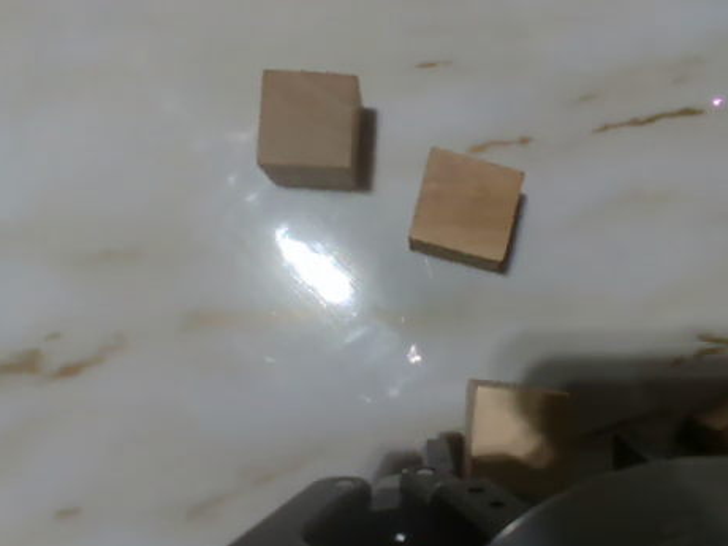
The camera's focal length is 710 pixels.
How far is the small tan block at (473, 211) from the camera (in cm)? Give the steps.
Real size ≈ 3.0 cm
Opposite edges: (420, 198), (515, 222)
Size in the image = √((515 - 420)² + (222 - 198)²) = 98 px
Distance = focal length × real size / size in the image = 710 × 3.0 / 98 = 21.7 cm
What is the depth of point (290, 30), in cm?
25.0
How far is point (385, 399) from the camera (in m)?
0.243
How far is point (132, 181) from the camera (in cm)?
24.7
